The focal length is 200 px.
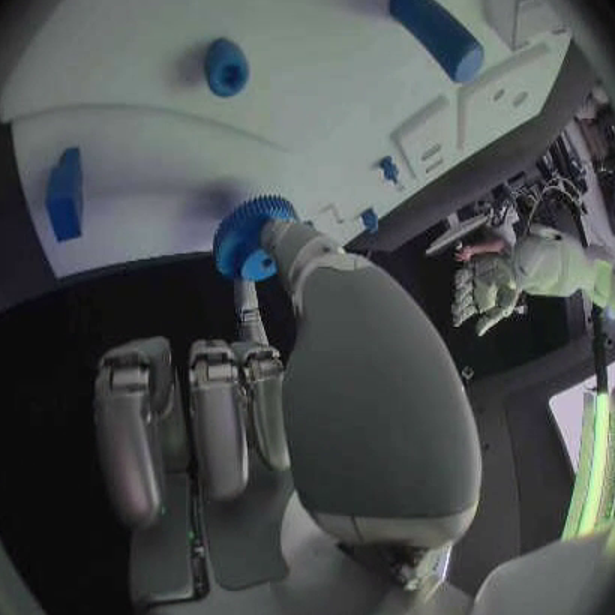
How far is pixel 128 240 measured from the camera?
0.106m

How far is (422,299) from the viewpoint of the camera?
7.254 feet

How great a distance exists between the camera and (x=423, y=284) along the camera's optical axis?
7.262ft

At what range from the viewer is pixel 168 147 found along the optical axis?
0.074 meters

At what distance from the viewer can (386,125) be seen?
12.6cm

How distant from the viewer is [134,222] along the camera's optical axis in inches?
3.85

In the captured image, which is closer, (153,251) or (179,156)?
(179,156)

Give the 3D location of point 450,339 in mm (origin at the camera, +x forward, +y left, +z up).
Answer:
(2117, -1755, -294)

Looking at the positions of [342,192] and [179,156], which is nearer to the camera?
[179,156]

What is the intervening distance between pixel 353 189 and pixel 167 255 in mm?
189

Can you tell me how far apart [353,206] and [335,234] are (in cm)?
6.2

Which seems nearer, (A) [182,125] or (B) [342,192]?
(A) [182,125]

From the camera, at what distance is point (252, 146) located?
0.103 meters

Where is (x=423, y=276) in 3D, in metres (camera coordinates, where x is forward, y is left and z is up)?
(2.206, -1.394, 0.307)

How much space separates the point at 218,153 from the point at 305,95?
0.174 feet

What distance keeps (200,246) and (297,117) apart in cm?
12.5

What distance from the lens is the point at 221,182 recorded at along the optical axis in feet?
0.378

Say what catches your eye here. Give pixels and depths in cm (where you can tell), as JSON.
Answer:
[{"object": "board", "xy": [336, 96], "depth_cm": 8.7}, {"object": "gear", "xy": [252, 237]}]
